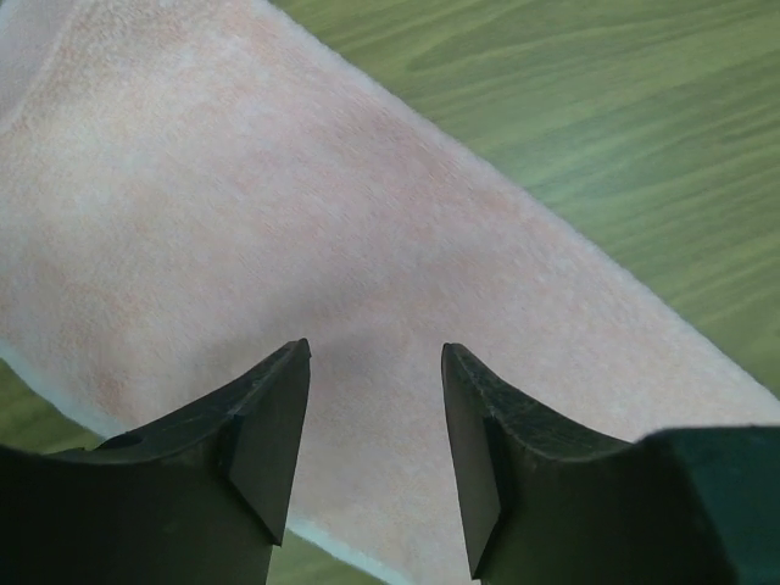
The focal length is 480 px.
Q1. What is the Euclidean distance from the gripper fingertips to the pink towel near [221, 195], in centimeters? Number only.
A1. 9

